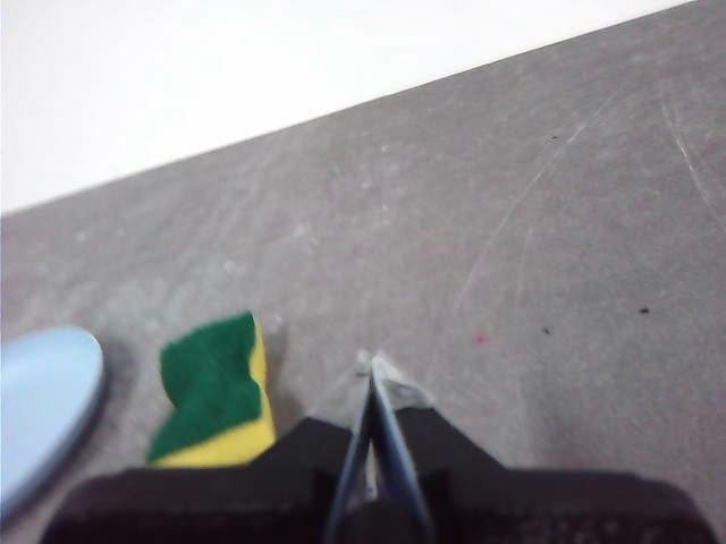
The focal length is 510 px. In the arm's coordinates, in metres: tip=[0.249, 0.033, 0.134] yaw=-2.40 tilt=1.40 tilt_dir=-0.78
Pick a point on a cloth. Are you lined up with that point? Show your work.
Cloth: at (217, 391)
Going straight down, the gripper lands: below the picture
Offset right in the picture ≈ -0.120 m
Offset up in the picture ≈ 0.115 m
Picture right, in the arm's axes = (cos(yaw), sin(yaw)) = (cos(-2.40), sin(-2.40)) = (-0.737, -0.675)
Picture up, in the arm's axes = (-sin(yaw), cos(yaw)) = (0.675, -0.737)
Move = offset right × picture right + offset up × picture up = -0.120 × (-0.737, -0.675) + 0.115 × (0.675, -0.737) = (0.166, -0.004) m
Goal = tip + move = (0.249, 0.033) + (0.166, -0.004) = (0.415, 0.029) m
Distance to move = √(0.166² + (-0.004)²) = 0.166 m
Lined up (within 0.02 m)? 0.166 ≥ 0.02, so no
